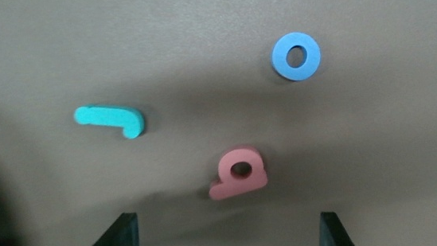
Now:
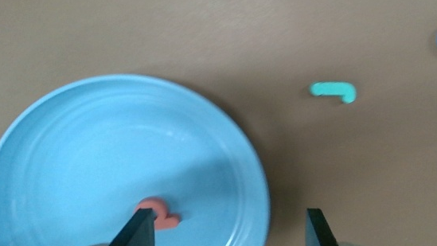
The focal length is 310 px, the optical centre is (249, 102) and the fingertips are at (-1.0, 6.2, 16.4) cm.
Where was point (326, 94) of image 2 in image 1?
[97, 124]
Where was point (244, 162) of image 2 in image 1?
out of view
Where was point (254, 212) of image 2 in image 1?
out of view
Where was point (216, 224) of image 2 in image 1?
out of view
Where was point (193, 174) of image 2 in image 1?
out of view
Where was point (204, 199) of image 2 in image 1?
out of view
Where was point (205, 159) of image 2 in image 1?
out of view
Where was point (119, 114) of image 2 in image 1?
out of view
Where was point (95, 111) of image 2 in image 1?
out of view
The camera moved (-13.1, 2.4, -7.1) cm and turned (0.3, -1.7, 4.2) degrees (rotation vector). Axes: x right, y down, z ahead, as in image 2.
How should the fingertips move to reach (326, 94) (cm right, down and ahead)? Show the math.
Same point in image 1: (97, 124)
Lens distortion: small
With the camera's turn undone = (97, 124) rotated by (-0.3, 1.7, -4.2) degrees = (110, 136)
Disparity in x = 110 - 326 = -216 px
Pixels from centre = 110 - 249 = -139 px
Depth = (focal length * move right - pixels from centre * move ahead) / disparity = (310 * (-13.1) - (-139) * (-7.1)) / (-216) = (-4061 - 986.9) / (-216) = -5047.9 / (-216) = 23.4 cm
Right of the camera = (x - centre x) * depth / focal length = (326 - 249) * 23.4 / 310 = 5.8 cm
Down from the camera = (y - centre y) * depth / focal length = (94 - 102) * 23.4 / 310 = -0.6 cm
From the fingertips = (right, down, depth) - fingertips = (5.8, -0.6, 23.4) - (-1.0, 6.2, 16.4) = (6.8, -6.8, 7.0) cm
Would closing now pinch that exact spot? no
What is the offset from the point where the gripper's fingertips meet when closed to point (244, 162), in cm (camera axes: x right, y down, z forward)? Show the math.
Same point in image 1: out of view, so can't triangulate
Depth by eye ~ 22.3 cm
Right of the camera = (x - centre x) * depth / focal length = (244 - 249) * 22.3 / 310 = -0.4 cm
Down from the camera = (y - centre y) * depth / focal length = (162 - 102) * 22.3 / 310 = 4.3 cm
From the fingertips = (right, down, depth) - fingertips = (-0.4, 4.3, 22.3) - (-1.0, 6.2, 16.4) = (0.6, -1.9, 5.9) cm
Would closing now pinch that exact spot? no
